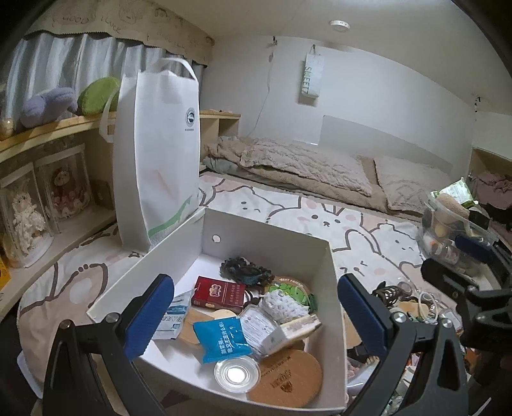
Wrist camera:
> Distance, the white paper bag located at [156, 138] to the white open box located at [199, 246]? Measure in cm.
24.4 centimeters
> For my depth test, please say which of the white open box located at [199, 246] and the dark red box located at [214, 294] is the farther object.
the white open box
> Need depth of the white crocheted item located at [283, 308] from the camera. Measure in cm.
28.2 centimeters
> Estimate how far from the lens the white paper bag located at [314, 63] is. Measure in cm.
86.9 centimeters
